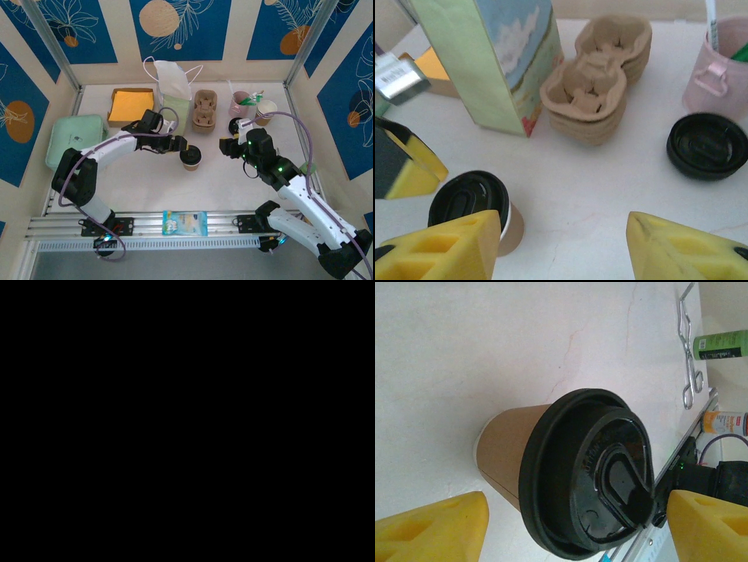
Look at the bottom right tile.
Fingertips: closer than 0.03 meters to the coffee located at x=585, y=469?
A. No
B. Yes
B
